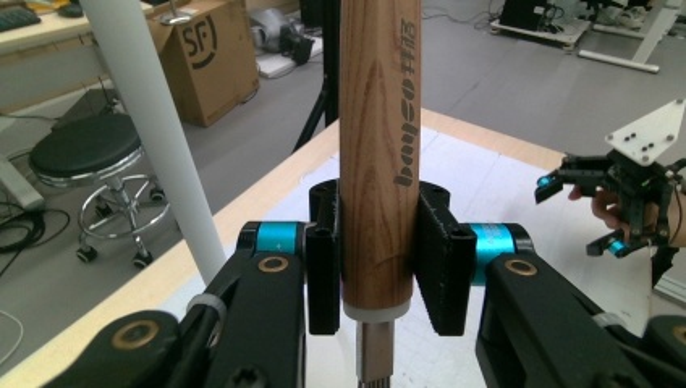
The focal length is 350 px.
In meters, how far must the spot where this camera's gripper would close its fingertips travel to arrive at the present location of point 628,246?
0.41

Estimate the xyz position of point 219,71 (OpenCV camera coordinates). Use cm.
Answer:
(-67.7, -66.8, 190.8)

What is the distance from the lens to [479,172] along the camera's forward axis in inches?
25.20

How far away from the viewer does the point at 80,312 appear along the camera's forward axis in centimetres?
113.7

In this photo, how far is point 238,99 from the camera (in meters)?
2.13

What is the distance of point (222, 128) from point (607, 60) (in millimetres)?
3044

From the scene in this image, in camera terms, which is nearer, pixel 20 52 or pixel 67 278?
pixel 67 278

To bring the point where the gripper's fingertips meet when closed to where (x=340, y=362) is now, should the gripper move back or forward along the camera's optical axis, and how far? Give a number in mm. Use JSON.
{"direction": "forward", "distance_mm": 260}

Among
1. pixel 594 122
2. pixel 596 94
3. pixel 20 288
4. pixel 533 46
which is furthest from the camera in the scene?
pixel 533 46

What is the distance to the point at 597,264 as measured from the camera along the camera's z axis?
1.615ft

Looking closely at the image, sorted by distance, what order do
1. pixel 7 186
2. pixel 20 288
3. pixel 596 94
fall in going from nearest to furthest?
pixel 20 288 < pixel 7 186 < pixel 596 94

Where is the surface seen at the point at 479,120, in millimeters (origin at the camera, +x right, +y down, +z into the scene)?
(824, -447, 2119)

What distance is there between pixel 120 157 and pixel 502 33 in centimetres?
342.3

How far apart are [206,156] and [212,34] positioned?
2.058 ft

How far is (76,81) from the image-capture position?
1.70 meters

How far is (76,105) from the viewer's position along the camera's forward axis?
77.37 inches

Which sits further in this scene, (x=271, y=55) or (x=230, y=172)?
(x=271, y=55)

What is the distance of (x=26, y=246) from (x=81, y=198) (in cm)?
27.2

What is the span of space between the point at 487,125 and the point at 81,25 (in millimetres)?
1985

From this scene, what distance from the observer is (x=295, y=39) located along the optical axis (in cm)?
255.2

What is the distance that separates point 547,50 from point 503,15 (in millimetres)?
520

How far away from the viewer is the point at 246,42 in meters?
2.06

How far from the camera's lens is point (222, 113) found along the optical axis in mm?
2031

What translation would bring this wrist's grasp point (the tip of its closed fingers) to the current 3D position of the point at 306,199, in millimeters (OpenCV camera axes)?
(-70, 1, 463)

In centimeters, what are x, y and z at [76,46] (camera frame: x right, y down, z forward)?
(-125.0, -69.6, 163.3)

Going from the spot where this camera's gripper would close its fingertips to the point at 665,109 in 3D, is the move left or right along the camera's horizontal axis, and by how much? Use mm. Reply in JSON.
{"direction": "right", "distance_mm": 341}

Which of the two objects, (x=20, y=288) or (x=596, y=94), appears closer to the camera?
(x=20, y=288)
